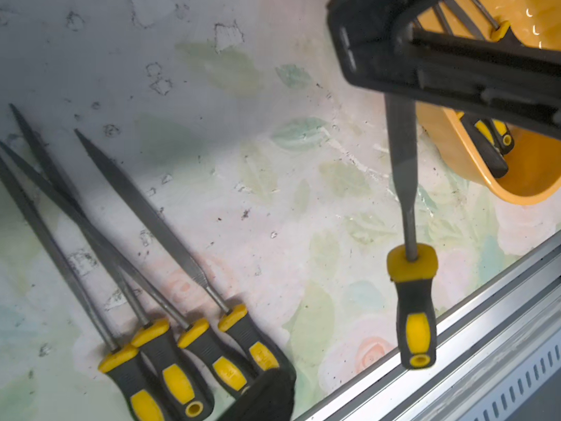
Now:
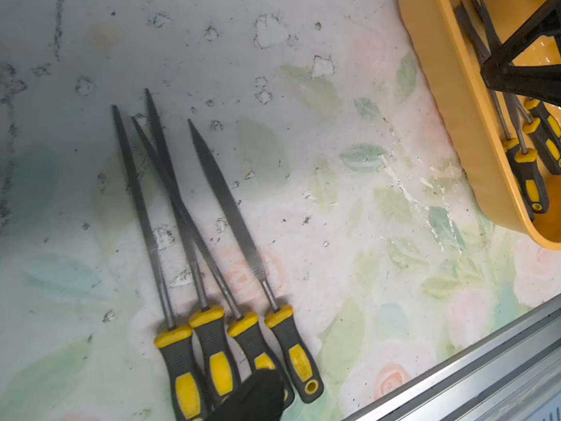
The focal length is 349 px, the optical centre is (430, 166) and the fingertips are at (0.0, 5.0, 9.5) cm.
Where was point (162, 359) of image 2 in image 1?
[113, 381]
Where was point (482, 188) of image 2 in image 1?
[444, 147]
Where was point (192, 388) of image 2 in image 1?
[150, 402]
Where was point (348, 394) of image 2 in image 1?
[327, 373]
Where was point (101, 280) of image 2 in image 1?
[25, 317]
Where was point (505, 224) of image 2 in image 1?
[476, 180]
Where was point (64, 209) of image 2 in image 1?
out of view
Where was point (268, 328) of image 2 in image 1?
[222, 332]
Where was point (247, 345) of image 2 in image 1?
[202, 352]
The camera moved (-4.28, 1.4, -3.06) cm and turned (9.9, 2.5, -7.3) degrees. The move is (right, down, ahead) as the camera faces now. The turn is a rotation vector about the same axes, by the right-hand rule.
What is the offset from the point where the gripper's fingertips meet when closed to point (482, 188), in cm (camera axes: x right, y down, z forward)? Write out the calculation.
Same point in image 1: (444, 147)
Lens distortion: small
Corrected for the turn = (444, 147) rotated by (-9.9, -2.5, 7.3) degrees = (427, 208)
Disparity in x = 427 - 482 = -55 px
Pixels from centre = 427 - 430 = -3 px
Depth = (focal length × move right - pixels from centre × move ahead) / disparity = (349 × (-4.28) - (-3) × (-3.06)) / (-55) = (-1493.72 - 9.18) / (-55) = -1502.9 / (-55) = 27.3 cm
Right of the camera = (x - centre x) × depth / focal length = (482 - 430) × 27.3 / 349 = 4.1 cm
Down from the camera = (y - centre y) × depth / focal length = (188 - 166) × 27.3 / 349 = 1.7 cm
From the fingertips = (right, down, depth) - fingertips = (4.1, 1.7, 27.3) - (0.0, 5.0, 9.5) = (4.1, -3.3, 17.8) cm
Between the fingers? no
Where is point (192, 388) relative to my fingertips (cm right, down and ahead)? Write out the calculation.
Same point in image 1: (150, 402)
Lens distortion: small
Corrected for the turn = (150, 402) rotated by (-9.9, -2.5, 7.3) degrees = (43, 467)
Disparity in x = 43 - 192 = -149 px
Pixels from centre = 43 - 430 = -387 px
Depth = (focal length × move right - pixels from centre × move ahead) / disparity = (349 × (-4.28) - (-387) × (-3.06)) / (-149) = (-1493.72 - 1184.22) / (-149) = -2677.94 / (-149) = 18.0 cm
Right of the camera ≈ -12.3 cm
Down from the camera ≈ 10.7 cm
From the fingertips = (right, down, depth) - fingertips = (-12.3, 10.7, 18.0) - (0.0, 5.0, 9.5) = (-12.3, 5.7, 8.5) cm
Between the fingers? no
